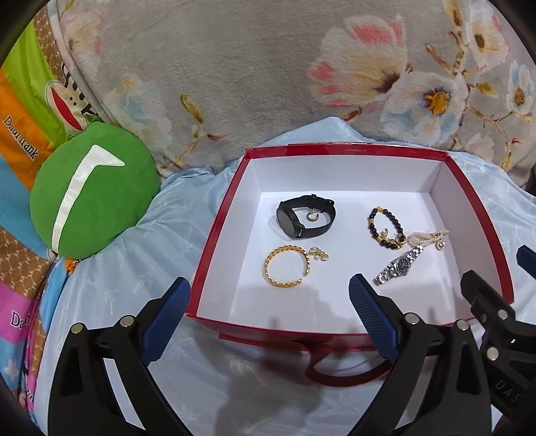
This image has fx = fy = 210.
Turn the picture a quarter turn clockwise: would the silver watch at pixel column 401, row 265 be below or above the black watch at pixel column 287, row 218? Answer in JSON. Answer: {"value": "below"}
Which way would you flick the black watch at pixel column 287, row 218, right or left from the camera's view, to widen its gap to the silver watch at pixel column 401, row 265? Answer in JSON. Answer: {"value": "left"}
